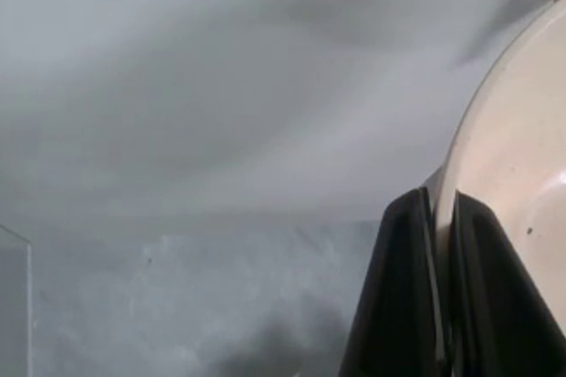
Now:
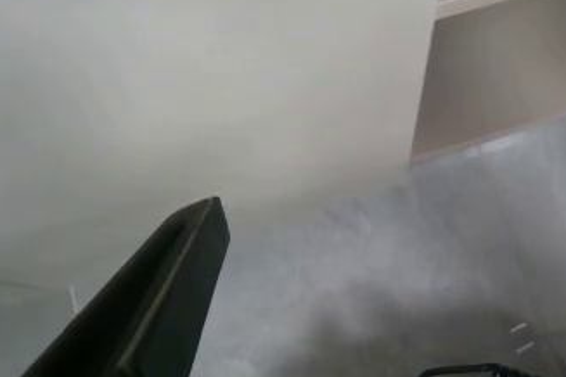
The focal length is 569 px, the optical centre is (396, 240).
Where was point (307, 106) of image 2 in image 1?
[365, 151]
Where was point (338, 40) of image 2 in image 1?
[424, 116]
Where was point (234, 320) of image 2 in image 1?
[190, 310]
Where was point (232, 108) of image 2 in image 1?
[317, 141]
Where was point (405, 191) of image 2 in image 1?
[370, 226]
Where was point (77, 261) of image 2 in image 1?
[77, 226]
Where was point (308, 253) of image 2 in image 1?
[273, 262]
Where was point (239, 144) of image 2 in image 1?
[296, 166]
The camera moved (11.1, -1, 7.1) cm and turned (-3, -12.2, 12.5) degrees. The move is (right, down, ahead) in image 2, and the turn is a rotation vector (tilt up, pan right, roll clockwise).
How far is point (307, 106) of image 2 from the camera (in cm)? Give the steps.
In image 1: (365, 151)
Lens distortion: small
Corrected for the turn = (365, 151) rotated by (3, 12.2, -12.5) degrees = (464, 115)
Disparity in x = 464 - 307 = 157 px
Pixels from centre = 464 - 396 = 68 px
Depth = (focal length * move right - pixels from centre * move ahead) / disparity = (569 * 11.1 - 68 * 7.1) / 157 = (6315.9 - 482.8) / 157 = 5833.1 / 157 = 37.2 cm
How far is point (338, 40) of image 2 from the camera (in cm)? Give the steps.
In image 1: (424, 116)
Lens distortion: small
Corrected for the turn = (424, 116) rotated by (3, 12.2, -12.5) degrees = (516, 64)
Disparity in x = 516 - 338 = 178 px
Pixels from centre = 516 - 396 = 120 px
Depth = (focal length * move right - pixels from centre * move ahead) / disparity = (569 * 11.1 - 120 * 7.1) / 178 = (6315.9 - 852) / 178 = 5463.9 / 178 = 30.7 cm
